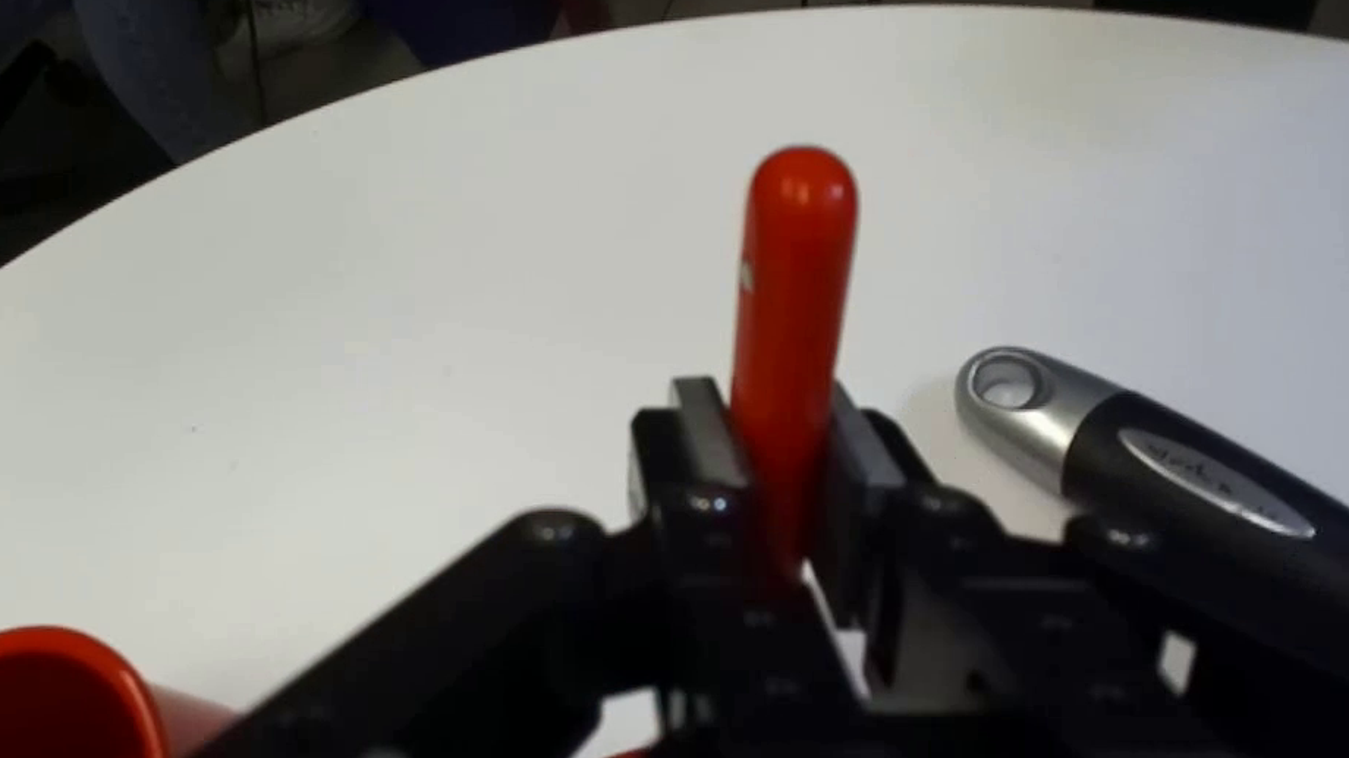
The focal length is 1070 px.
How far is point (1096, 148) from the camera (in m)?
0.29
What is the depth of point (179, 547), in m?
0.34
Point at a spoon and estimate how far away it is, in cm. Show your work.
Location: (796, 244)
Edges: (735, 350), (835, 361)
Span in pixels = sqrt((835 - 735)^2 + (361 - 350)^2) = 101 px
Actual span: about 1.3 cm
Depth = focal length * actual span / span in pixels = 1070 * 1.3 / 101 = 13.8 cm
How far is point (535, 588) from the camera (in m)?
0.11
